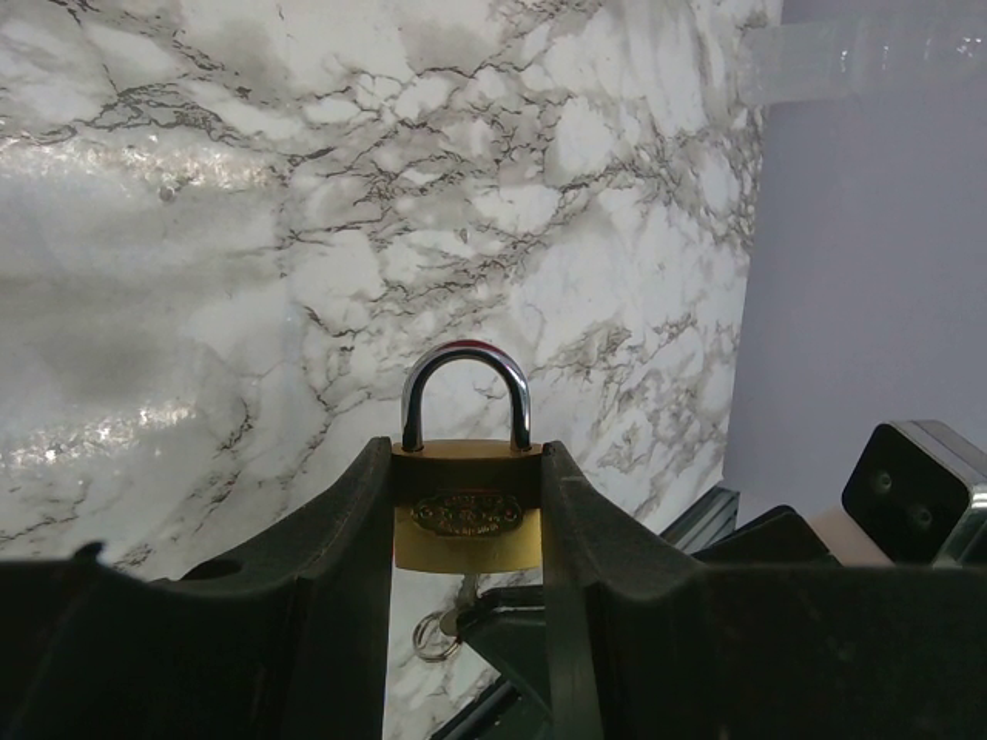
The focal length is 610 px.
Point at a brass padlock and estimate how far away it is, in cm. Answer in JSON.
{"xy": [468, 501], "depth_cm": 14.4}
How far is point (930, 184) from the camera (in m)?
0.60
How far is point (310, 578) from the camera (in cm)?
7.1
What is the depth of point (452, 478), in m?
0.14
